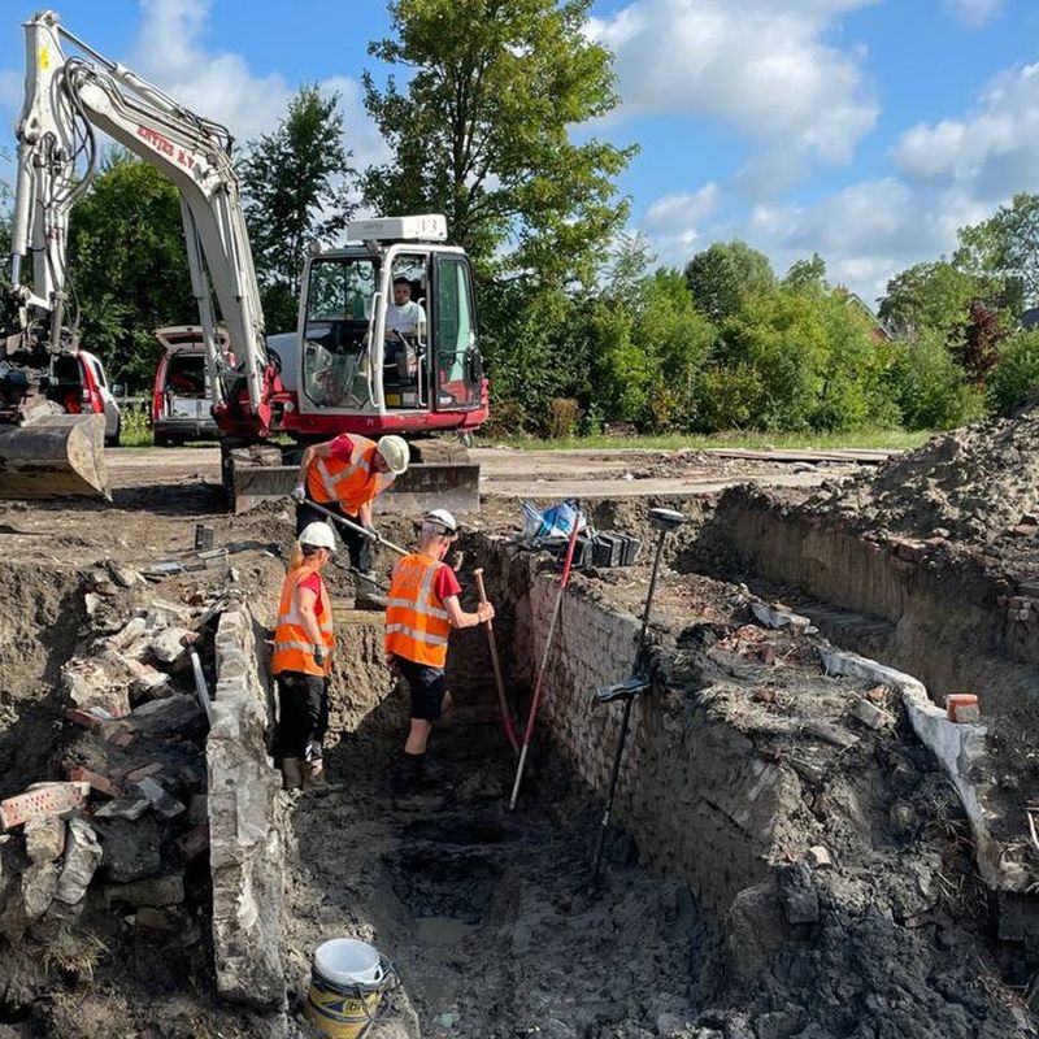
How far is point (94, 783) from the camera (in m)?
5.605
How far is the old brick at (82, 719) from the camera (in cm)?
662.9
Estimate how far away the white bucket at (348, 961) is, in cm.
492.2
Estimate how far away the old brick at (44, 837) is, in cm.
512.5
